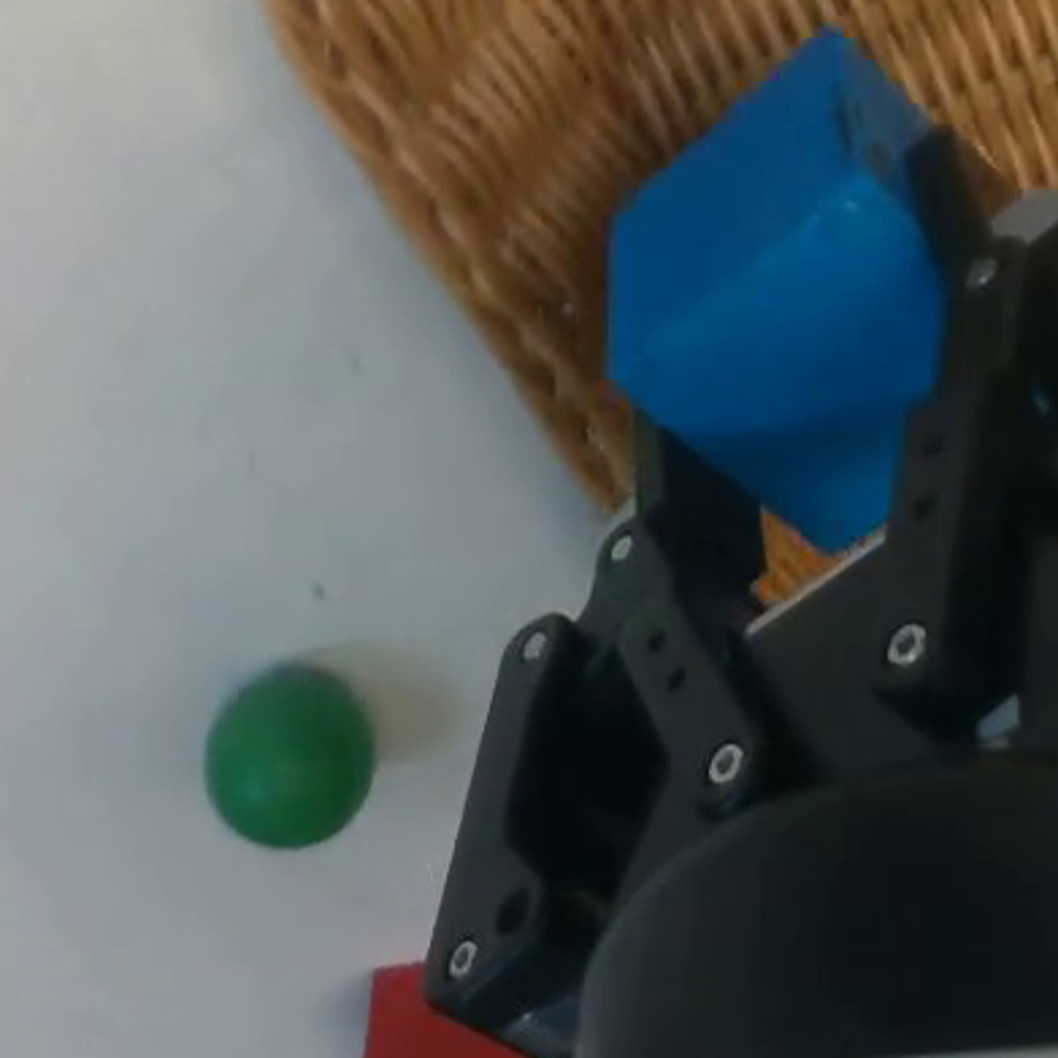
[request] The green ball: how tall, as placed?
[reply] Its top is 4.2 cm up.
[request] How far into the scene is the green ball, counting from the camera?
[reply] Somewhere near 40.3 cm.
